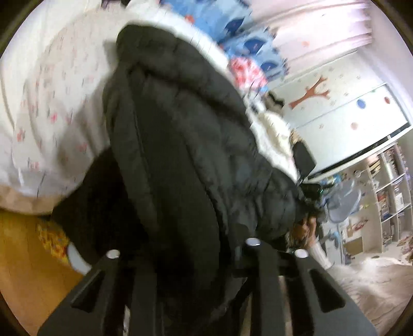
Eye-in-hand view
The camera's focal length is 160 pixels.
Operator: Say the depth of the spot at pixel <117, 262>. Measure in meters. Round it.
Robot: Maybe 0.06 m.
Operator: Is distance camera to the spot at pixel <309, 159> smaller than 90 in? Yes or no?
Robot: yes
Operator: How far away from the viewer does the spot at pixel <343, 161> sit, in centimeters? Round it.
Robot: I'd say 130 cm.
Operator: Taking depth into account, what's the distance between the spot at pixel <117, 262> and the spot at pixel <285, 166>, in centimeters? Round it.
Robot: It's about 108 cm.
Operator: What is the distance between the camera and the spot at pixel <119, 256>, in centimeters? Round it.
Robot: I'd estimate 7 cm.
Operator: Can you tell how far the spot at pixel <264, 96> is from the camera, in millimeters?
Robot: Around 1249 mm.
